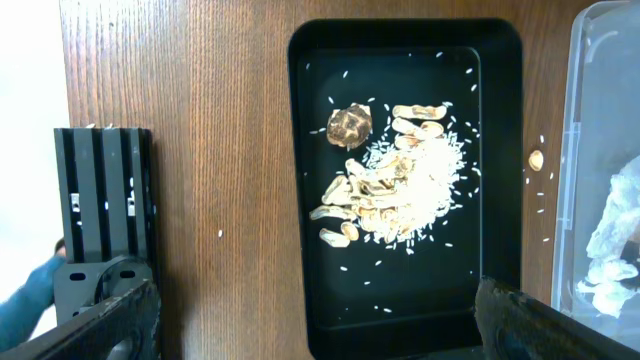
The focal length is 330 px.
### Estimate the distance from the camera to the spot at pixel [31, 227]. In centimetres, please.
25.6 cm

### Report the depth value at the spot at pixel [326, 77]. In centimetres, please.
27.3 cm

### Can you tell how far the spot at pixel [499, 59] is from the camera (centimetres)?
27.3 cm

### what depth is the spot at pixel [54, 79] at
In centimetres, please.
24.8 cm

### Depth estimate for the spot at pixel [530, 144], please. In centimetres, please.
31.0 cm

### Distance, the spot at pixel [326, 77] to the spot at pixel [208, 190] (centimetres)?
13.7 cm

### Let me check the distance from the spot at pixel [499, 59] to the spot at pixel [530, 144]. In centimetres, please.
9.2 cm

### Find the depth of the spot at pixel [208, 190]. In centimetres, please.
27.3 cm

